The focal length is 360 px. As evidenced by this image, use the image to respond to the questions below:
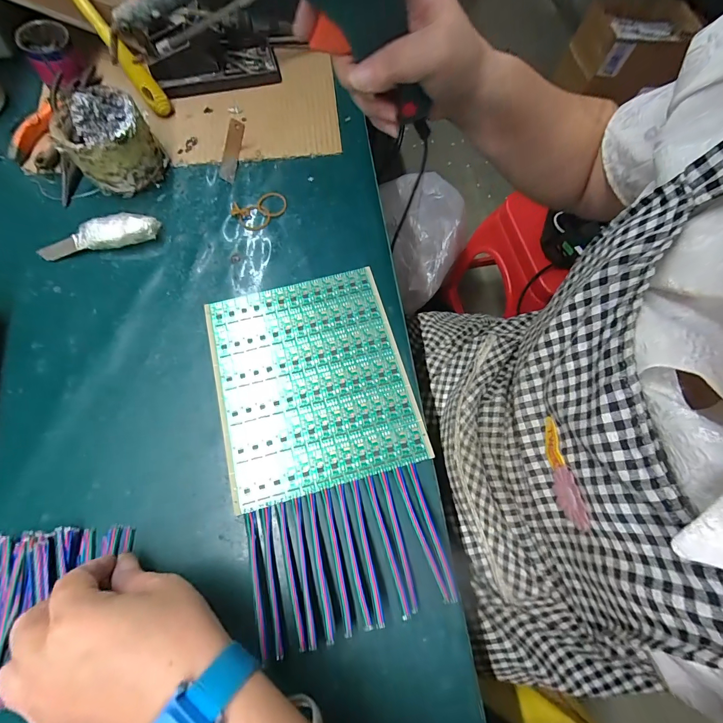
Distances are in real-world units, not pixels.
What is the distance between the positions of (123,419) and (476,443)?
1.020ft

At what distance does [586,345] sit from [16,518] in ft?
1.422

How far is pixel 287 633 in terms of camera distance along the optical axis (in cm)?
24.8

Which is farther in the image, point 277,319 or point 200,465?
point 277,319

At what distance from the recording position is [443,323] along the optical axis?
479 mm

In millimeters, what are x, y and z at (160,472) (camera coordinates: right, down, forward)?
(-164, 90, 292)

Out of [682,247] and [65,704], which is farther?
[682,247]

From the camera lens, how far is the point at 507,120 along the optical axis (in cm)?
30.5

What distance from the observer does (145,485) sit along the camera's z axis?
0.289 meters

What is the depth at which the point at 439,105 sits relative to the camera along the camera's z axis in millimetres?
275

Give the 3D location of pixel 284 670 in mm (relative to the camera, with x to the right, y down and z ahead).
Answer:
(-51, 204, 236)

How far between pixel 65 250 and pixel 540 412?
46.6cm

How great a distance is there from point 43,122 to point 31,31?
0.369 ft

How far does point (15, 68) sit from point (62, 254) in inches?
12.47

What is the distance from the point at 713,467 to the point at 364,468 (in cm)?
20.9

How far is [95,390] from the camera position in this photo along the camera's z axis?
31.4 centimetres

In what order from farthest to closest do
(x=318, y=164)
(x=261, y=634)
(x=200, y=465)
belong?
(x=318, y=164), (x=200, y=465), (x=261, y=634)

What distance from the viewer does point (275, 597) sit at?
26.0cm

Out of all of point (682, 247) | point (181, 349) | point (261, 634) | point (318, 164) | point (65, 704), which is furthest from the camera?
point (318, 164)

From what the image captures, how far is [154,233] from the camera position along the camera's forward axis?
14.29 inches

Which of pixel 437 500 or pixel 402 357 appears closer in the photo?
pixel 437 500

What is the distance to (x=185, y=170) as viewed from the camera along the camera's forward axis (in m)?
0.405

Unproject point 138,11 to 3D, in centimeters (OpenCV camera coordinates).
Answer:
(-12.8, -20.1, 20.6)
